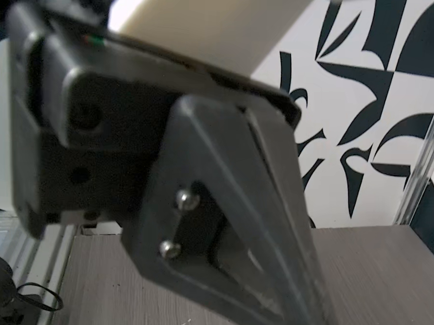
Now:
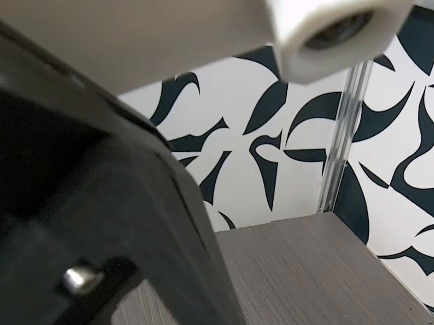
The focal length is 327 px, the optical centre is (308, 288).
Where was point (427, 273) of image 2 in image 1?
out of view
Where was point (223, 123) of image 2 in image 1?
[321, 134]
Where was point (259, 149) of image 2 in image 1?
[349, 160]
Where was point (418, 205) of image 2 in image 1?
out of view
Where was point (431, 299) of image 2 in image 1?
out of view
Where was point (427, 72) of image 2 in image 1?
out of view
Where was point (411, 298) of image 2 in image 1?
out of view
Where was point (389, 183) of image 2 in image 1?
out of view
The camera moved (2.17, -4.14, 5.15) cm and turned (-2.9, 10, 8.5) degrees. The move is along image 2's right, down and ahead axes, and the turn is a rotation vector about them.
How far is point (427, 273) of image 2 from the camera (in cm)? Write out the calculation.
Same point in image 1: out of view, so can't triangulate
Estimated depth ≈ 63.5 cm
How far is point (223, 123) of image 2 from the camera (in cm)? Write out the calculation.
Same point in image 1: (321, 134)
Lens distortion: small, but non-square pixels can throw off triangulation
Estimated depth ≈ 59.4 cm
